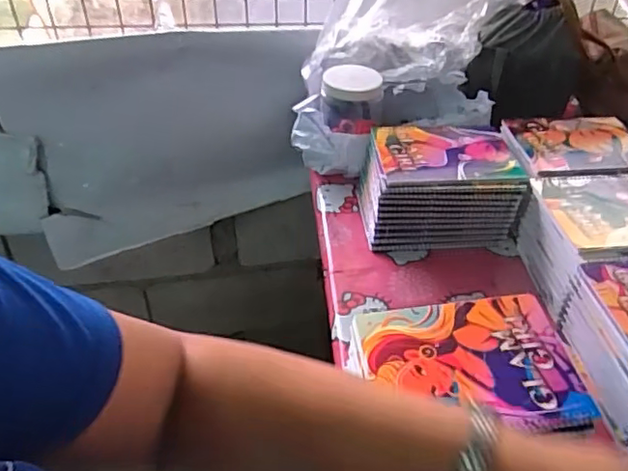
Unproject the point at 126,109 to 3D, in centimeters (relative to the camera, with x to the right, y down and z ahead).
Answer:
(-34.9, -23.9, 108.8)

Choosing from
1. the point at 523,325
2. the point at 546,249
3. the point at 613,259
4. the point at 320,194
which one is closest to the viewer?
the point at 523,325

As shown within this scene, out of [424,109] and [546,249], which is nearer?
[546,249]

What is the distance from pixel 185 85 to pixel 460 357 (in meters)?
0.769

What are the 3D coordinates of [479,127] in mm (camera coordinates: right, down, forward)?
(262, -170, 863)

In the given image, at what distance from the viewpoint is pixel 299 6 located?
3.367ft

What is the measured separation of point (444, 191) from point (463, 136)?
0.135m

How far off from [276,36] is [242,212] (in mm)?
374

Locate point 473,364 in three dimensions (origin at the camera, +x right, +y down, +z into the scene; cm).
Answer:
(15.3, 12.2, 53.7)

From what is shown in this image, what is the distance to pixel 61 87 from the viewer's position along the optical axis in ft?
3.411

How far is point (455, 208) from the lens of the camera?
766 millimetres

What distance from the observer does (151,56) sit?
40.89 inches

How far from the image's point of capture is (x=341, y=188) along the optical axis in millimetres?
916

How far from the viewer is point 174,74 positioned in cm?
106.4

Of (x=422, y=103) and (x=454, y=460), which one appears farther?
(x=422, y=103)

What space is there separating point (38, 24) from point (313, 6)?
47.1cm

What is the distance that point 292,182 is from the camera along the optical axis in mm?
1193

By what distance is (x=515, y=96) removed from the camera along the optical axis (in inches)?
40.40

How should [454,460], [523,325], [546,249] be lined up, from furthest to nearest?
[546,249] → [523,325] → [454,460]

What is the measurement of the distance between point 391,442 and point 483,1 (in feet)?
2.818

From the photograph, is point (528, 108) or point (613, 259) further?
point (528, 108)

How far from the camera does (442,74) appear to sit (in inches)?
36.43

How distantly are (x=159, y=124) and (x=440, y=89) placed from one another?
1.772 ft
